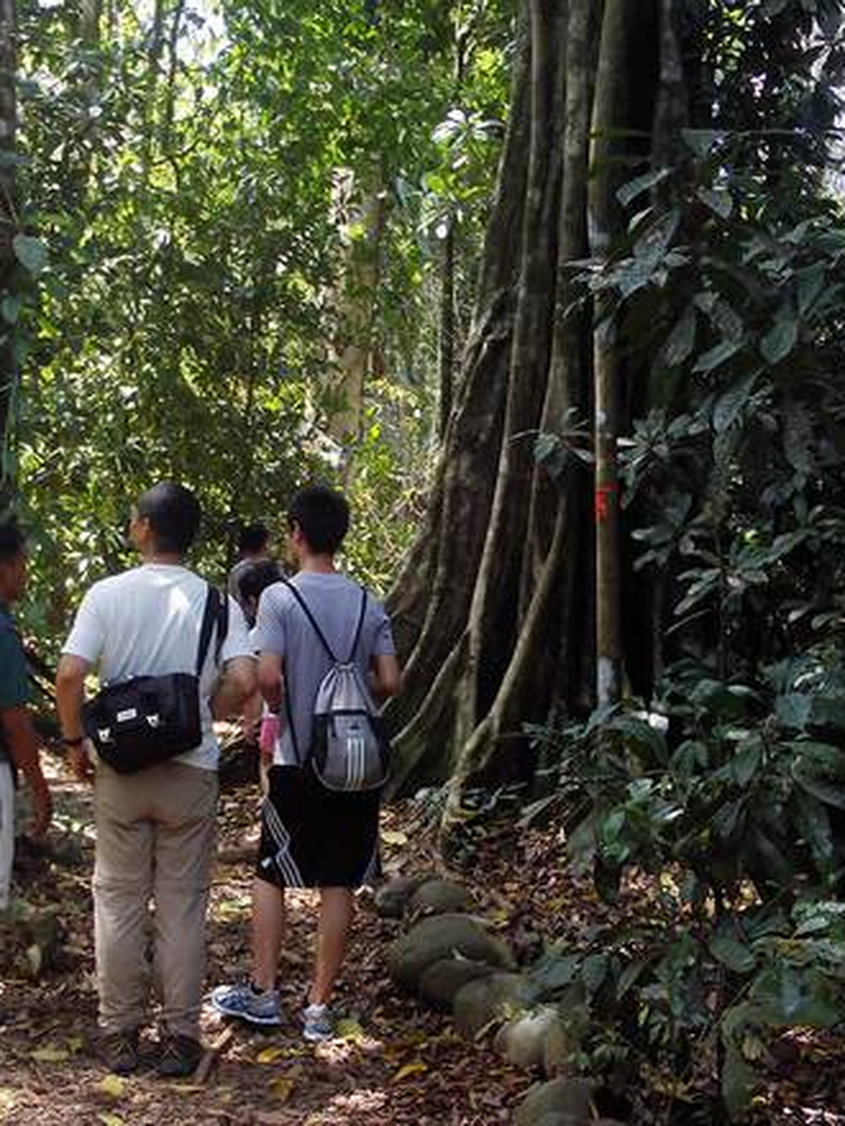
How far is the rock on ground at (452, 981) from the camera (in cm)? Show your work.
Opposite edges: (427, 1005), (481, 961)
Actual size ≈ 23.1 cm
Size in the image = √((481 − 427)² + (1005 − 961)²) = 70 px
Focal length ≈ 1540 px
Distance from the camera = focal length × actual size / size in the image = 1540 × 23.1 / 70 = 508.2 cm
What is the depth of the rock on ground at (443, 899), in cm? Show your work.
Opposite edges: (406, 905), (473, 899)
Actual size ≈ 25.6 cm
Size in the image = √((473 − 406)² + (905 − 899)²) = 67 px
Distance from the camera = focal length × actual size / size in the image = 1540 × 25.6 / 67 = 588.4 cm
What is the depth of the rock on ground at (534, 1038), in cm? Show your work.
Opposite edges: (494, 1039), (566, 1039)
Actual size ≈ 20.8 cm
Size in the image = 566 − 494 = 72 px
Distance from the camera = focal length × actual size / size in the image = 1540 × 20.8 / 72 = 444.9 cm
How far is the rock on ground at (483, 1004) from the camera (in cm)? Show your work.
Opposite edges: (453, 1021), (524, 978)
Actual size ≈ 25.9 cm
Size in the image = √((524 − 453)² + (1021 − 978)²) = 83 px
Distance from the camera = focal length × actual size / size in the image = 1540 × 25.9 / 83 = 480.6 cm
